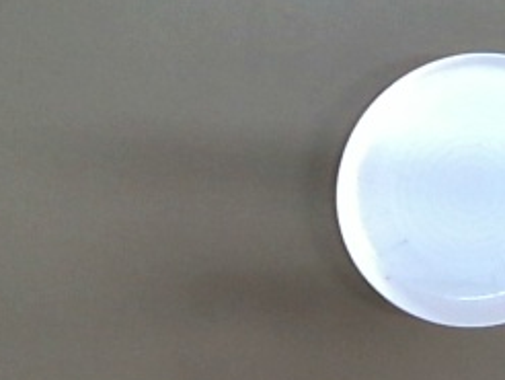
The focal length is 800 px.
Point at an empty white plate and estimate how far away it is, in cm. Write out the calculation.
Position in the image: (475, 190)
Edges: (476, 54), (476, 327)
Span in the image = 327 − 54 = 273 px
Actual span ≈ 18.4 cm
Distance from the camera = focal length × actual span ÷ span in the image = 800 × 18.4 ÷ 273 = 53.9 cm
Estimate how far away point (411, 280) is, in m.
0.545
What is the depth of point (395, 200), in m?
0.537
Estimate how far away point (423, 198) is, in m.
0.537
